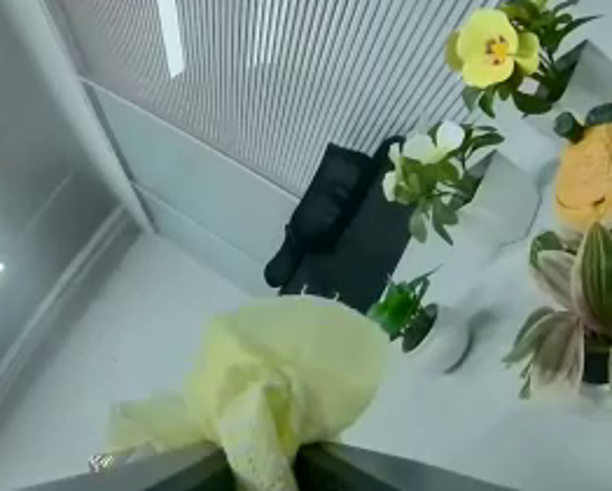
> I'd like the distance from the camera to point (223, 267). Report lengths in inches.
Somewhere near 130.6 inches.
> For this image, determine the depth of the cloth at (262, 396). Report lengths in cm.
Its depth is about 9.5 centimetres.
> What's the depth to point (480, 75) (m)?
Estimated at 0.242 metres.
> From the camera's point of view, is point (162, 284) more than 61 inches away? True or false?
true
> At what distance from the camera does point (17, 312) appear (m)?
Somewhere near 2.781 metres.
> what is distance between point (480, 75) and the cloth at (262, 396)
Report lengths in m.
Approximately 0.267 metres.
